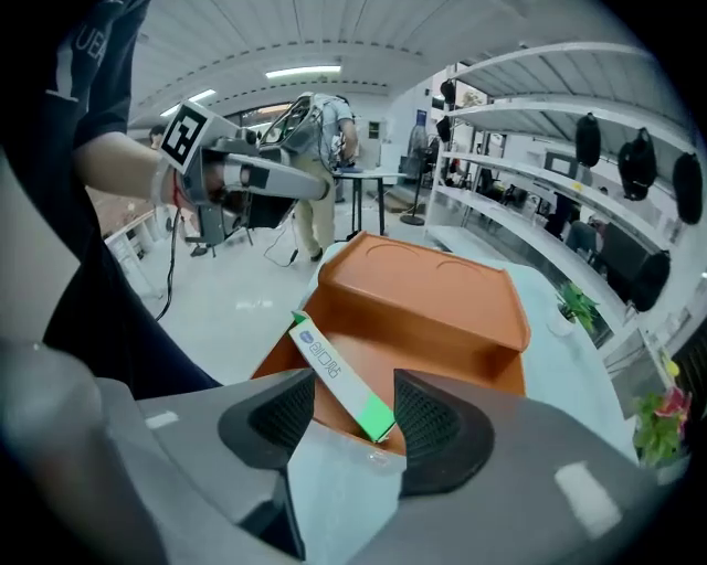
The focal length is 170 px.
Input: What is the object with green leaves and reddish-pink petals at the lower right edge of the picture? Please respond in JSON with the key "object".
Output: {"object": "flowering plant"}
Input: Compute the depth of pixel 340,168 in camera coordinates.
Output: 1121 millimetres.
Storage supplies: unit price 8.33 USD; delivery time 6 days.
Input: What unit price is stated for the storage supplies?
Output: The stated unit price is 8.33 USD.
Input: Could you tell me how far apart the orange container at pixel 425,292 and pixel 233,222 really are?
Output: 234 millimetres.
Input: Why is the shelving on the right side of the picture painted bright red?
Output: The shelving is white, not red.
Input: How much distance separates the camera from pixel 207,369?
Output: 792 millimetres.
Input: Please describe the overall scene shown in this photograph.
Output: The photograph shows a bright indoor workspace seen through a wide-angle lens, with dark gripper fingers in the foreground above a light-coloured table. An open orange box on the table holds a slim white and green carton. People and equipment are visible in the background, and white shelving stands on the right.
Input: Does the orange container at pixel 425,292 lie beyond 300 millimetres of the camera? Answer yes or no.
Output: No.
